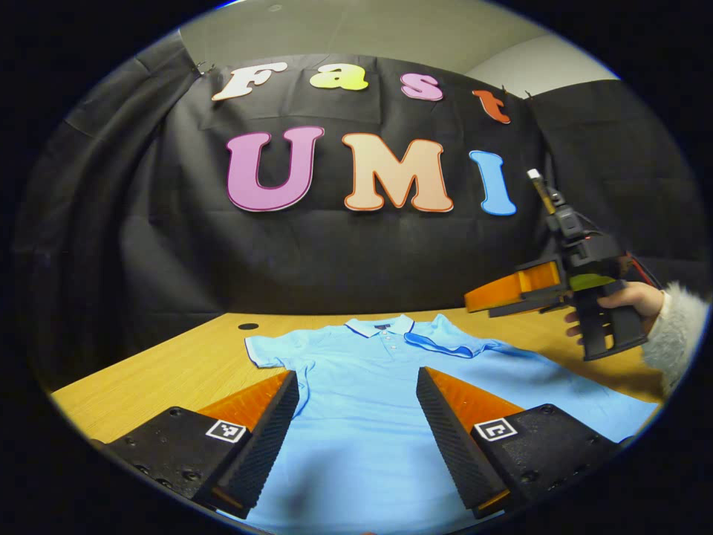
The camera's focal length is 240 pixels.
<question>The surface at (533, 205) or the worktop at pixel (182, 371): which one is nearer the camera?</question>
<answer>The worktop at pixel (182, 371).</answer>
<question>depth of the surface at (213, 224)</question>
<answer>Around 23.9 in.</answer>
<question>Farther one, the shirt at pixel (367, 401) or the surface at (412, 160)?</question>
<answer>The surface at (412, 160).</answer>
<question>What is the distance between the camera and the surface at (232, 391)?</question>
<answer>Around 9.0 in.</answer>
<question>the depth at the surface at (485, 339)?</question>
<answer>Around 14.3 in.</answer>
